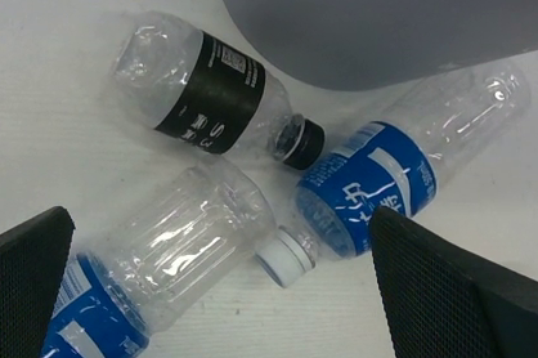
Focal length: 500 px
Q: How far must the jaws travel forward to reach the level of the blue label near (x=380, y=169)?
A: 11.1 cm
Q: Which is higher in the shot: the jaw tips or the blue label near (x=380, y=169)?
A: The blue label near (x=380, y=169)
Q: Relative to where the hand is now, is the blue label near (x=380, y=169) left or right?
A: Right
